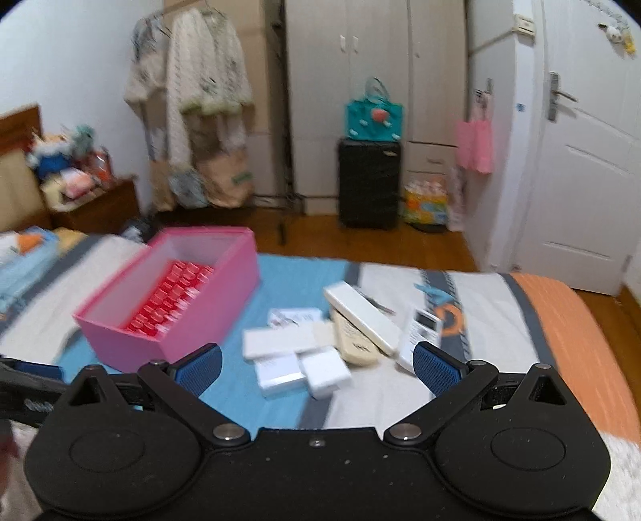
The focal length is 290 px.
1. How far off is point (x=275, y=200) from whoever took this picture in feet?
6.0
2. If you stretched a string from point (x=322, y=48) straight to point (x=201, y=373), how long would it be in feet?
5.7
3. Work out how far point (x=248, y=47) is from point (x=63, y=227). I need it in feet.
4.5
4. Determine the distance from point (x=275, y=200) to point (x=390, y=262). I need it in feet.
2.9
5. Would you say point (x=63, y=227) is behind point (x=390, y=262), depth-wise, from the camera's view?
no
